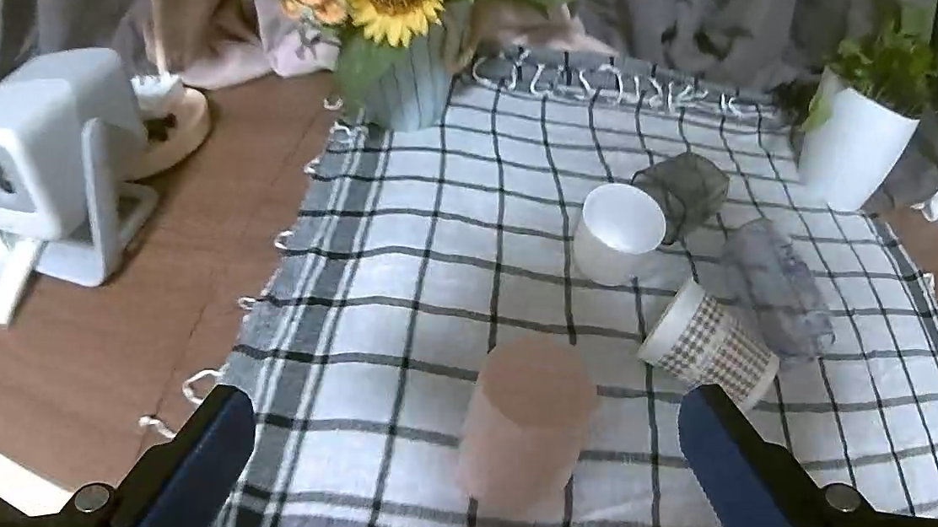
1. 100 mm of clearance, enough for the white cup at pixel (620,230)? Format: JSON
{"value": true}
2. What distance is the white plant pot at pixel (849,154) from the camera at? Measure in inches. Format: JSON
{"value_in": 18.6}
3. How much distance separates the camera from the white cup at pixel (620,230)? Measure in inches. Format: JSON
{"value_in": 15.0}
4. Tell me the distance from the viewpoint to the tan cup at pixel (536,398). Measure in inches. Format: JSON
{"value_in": 9.1}
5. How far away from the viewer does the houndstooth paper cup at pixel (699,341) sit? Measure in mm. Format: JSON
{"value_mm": 315}
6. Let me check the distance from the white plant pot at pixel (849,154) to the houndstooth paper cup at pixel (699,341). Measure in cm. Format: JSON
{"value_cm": 36.7}
